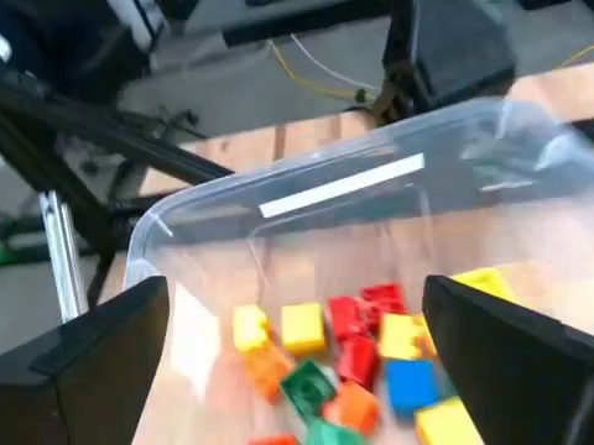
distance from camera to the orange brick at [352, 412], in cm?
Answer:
25 cm
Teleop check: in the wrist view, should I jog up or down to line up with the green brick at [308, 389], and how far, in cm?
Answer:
down: 15 cm
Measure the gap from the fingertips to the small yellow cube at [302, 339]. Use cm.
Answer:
20 cm
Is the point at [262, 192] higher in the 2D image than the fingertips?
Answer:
yes
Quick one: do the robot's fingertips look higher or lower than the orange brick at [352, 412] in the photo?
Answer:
higher
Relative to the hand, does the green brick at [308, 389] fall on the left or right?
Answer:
right
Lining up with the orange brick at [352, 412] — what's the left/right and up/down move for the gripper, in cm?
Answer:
right: 5 cm, down: 15 cm
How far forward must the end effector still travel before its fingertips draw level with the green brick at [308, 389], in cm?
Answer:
12 cm
